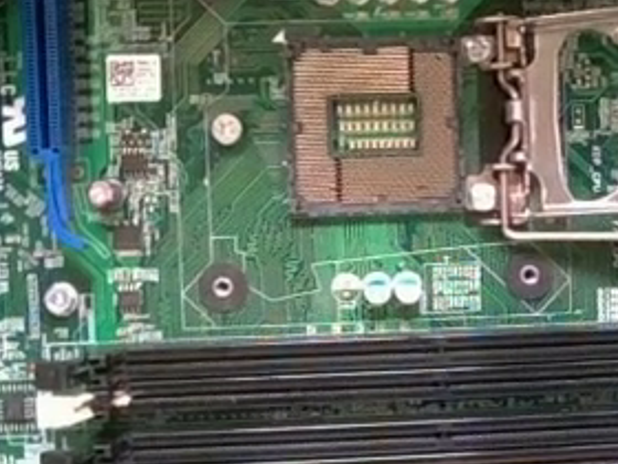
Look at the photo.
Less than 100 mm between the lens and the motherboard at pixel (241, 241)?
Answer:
No.
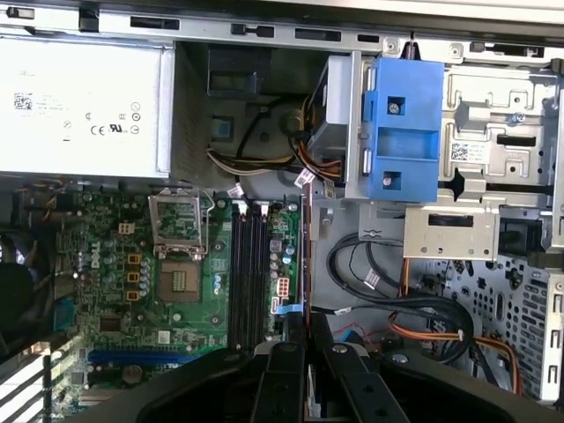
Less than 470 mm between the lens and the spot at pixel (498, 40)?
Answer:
Yes.
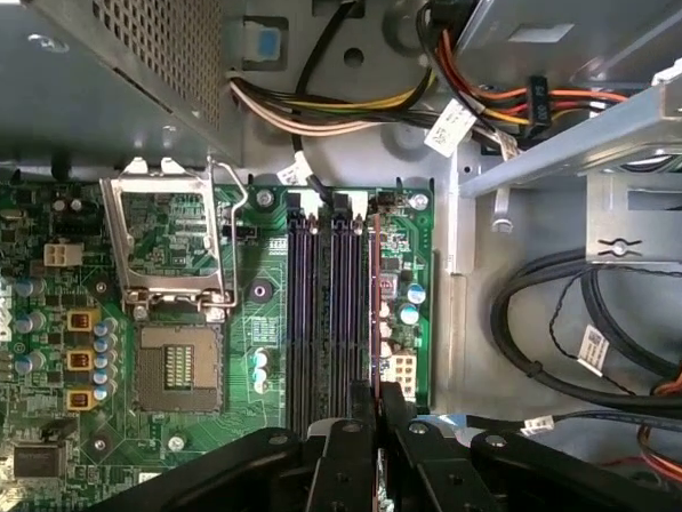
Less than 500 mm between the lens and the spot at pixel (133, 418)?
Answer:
Yes.
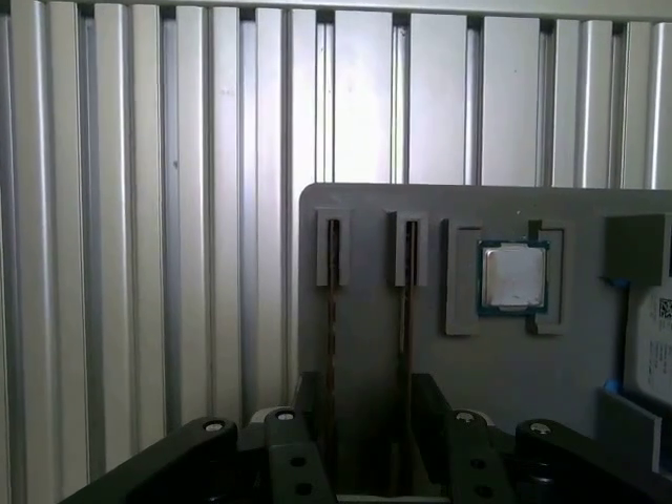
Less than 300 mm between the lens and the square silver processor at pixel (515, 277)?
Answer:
Yes.
